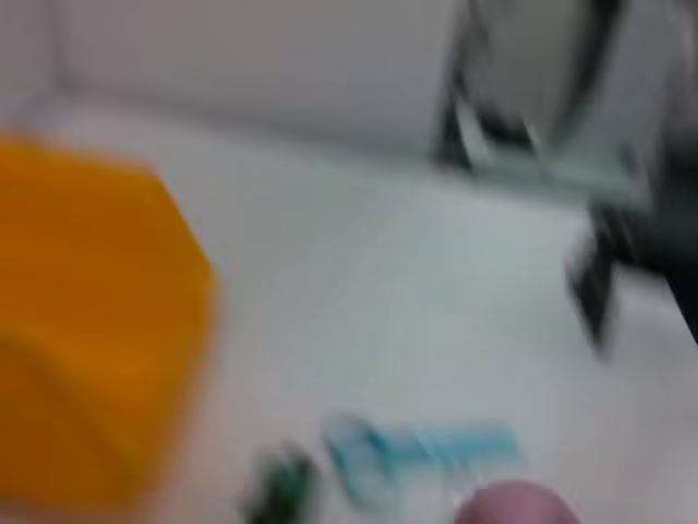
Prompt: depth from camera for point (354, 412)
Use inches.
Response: 14.6

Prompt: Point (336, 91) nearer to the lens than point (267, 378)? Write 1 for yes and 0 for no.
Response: 0

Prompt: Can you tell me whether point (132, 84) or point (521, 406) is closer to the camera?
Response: point (521, 406)

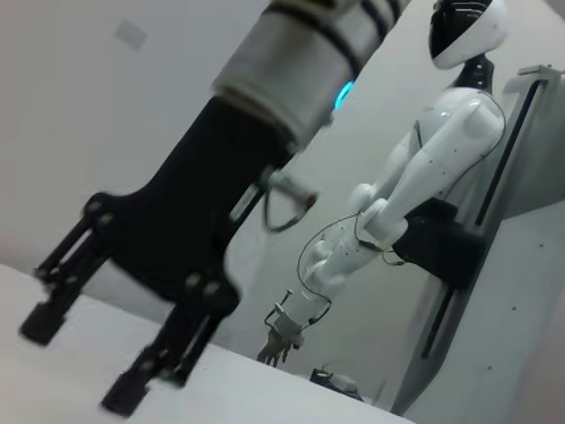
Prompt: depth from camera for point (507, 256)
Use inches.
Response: 79.0

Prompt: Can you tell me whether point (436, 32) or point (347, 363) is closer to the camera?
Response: point (436, 32)

